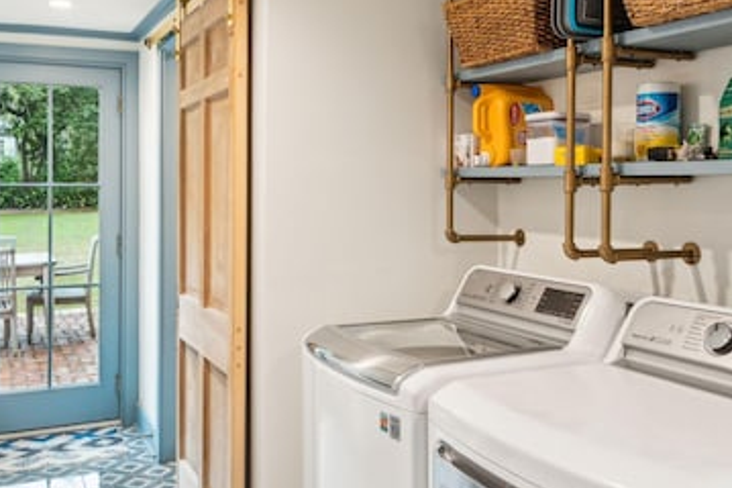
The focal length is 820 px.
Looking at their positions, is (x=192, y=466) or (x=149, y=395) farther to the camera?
(x=149, y=395)

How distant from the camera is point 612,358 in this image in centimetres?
202

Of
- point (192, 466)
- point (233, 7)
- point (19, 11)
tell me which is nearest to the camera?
point (233, 7)

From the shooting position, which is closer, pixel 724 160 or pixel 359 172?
pixel 724 160

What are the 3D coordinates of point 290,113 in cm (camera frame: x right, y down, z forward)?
(-24, -41, 253)

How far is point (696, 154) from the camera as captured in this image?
6.42 feet

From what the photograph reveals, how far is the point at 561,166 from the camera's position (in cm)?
225

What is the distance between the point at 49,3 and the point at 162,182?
1.01 meters

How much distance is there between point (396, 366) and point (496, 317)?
579mm

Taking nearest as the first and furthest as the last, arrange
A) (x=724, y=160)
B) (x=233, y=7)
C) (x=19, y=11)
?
1. (x=724, y=160)
2. (x=233, y=7)
3. (x=19, y=11)

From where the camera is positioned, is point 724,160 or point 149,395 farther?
point 149,395

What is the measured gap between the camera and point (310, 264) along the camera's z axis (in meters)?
2.59

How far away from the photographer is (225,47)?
272cm

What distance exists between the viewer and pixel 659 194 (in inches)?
88.0

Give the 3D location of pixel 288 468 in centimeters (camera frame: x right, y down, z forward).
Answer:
(-25, 71, 264)

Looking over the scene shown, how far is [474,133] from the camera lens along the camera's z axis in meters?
2.70

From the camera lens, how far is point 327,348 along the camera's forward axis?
2.23 m

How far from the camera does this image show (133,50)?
455cm

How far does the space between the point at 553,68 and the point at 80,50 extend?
3012 millimetres

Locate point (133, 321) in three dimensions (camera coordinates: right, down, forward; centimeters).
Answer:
(-133, 44, 468)

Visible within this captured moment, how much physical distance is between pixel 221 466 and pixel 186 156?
3.92 feet

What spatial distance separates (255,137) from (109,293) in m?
2.44

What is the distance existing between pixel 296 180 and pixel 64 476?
2.22 meters
